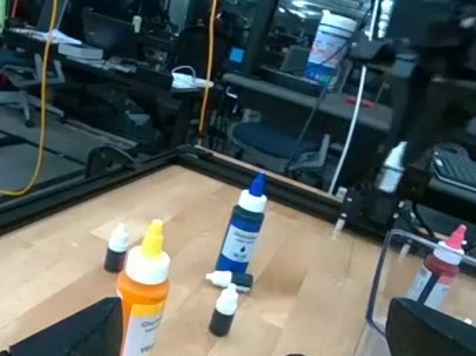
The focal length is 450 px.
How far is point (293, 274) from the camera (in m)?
0.556
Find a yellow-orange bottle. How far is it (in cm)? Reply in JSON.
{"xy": [142, 281], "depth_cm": 29.2}
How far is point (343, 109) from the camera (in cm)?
106.7
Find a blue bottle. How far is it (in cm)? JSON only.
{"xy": [246, 219], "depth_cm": 45.0}
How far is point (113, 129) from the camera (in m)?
3.695
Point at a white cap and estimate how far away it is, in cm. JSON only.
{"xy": [229, 298], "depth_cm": 39.8}
